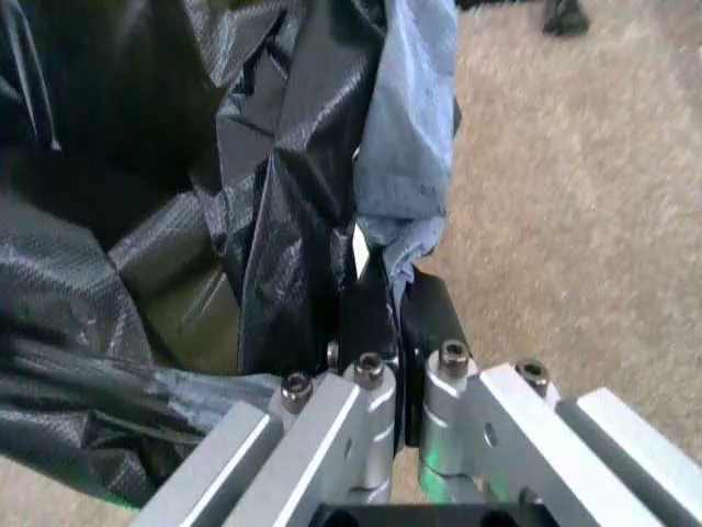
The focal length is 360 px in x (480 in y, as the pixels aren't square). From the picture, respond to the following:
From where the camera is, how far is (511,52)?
17.43 inches

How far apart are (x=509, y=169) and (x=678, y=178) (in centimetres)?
16.4

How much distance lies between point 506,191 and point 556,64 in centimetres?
15.3

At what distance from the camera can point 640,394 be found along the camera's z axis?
301mm

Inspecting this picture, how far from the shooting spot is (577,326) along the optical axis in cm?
32.9

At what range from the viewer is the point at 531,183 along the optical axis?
0.383m

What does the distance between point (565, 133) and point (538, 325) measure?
17.8 centimetres

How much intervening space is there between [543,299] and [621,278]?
0.075 metres

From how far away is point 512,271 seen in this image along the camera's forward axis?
14.00 inches

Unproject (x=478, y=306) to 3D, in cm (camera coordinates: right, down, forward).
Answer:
(13.0, 3.1, 34.9)

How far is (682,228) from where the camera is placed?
343 millimetres

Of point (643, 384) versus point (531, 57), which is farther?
point (531, 57)

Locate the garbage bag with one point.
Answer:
(197, 199)

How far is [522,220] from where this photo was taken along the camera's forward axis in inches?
14.64

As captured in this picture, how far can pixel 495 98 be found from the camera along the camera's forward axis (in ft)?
1.395

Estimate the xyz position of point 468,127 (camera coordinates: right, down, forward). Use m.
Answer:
(0.144, -0.121, 0.418)
